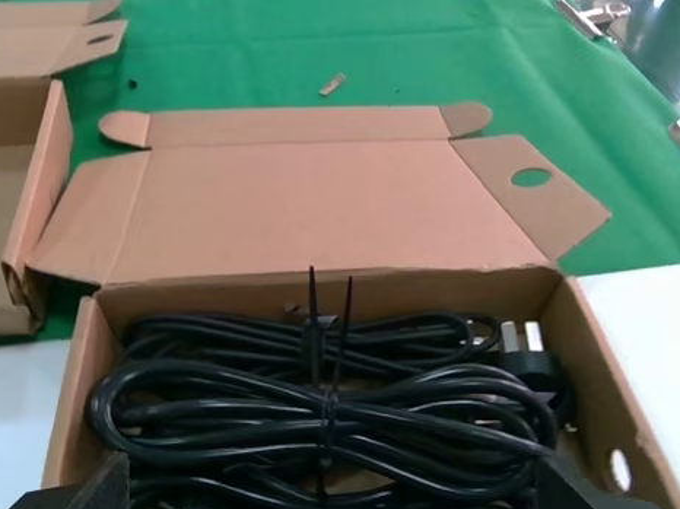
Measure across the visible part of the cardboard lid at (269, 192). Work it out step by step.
Real size ≈ 32.1 cm
Edge pixels: (60, 201), (569, 180)
Apparent size = sqrt((569 - 60)^2 + (201 - 180)^2) = 509 px
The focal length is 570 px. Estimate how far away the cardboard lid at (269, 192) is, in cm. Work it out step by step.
Depth = focal length * real size / apparent size = 570 * 32.1 / 509 = 35.9 cm
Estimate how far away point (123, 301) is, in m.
0.285
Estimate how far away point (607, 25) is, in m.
0.603
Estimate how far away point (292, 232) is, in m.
0.327
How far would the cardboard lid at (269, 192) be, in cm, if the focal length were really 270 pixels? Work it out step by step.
Depth = focal length * real size / apparent size = 270 * 32.1 / 509 = 17.0 cm
